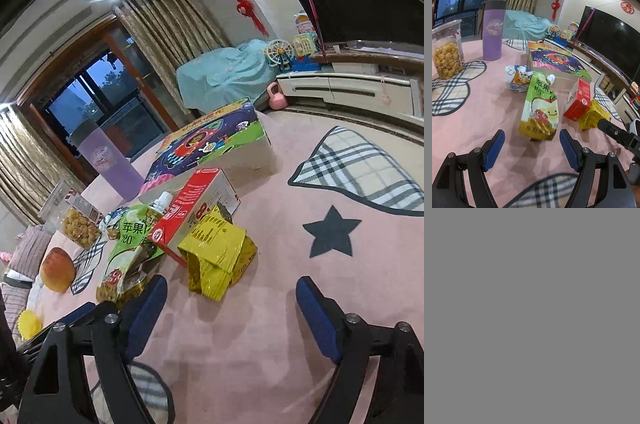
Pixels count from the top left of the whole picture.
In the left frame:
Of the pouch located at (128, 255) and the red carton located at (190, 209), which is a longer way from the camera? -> The pouch is deeper.
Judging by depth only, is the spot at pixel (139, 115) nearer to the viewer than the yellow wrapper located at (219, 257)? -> No.
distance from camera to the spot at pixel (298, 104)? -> 139.2 cm from the camera.
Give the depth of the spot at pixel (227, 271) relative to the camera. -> About 10.9 cm.
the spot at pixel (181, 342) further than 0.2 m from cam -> No.
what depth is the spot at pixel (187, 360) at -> It's about 11.6 cm away.
